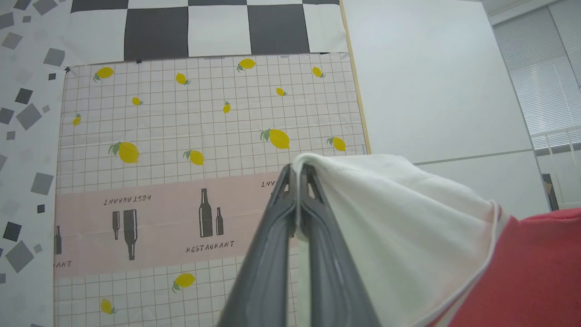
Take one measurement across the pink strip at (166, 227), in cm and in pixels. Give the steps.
Real span: about 31.1 cm
Opposite edges: (162, 184), (171, 266)
Span in the image = sqrt((171 - 162)^2 + (266 - 184)^2) = 82 px
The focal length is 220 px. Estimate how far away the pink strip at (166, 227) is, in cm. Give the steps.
Distance from the camera = focal length * real span / span in the image = 220 * 31.1 / 82 = 83.4 cm
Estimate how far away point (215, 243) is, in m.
0.84
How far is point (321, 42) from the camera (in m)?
1.10
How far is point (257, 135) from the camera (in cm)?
95.4
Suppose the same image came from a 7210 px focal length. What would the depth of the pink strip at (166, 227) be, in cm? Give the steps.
Distance from the camera = focal length * real span / span in the image = 7210 * 31.1 / 82 = 2734.5 cm
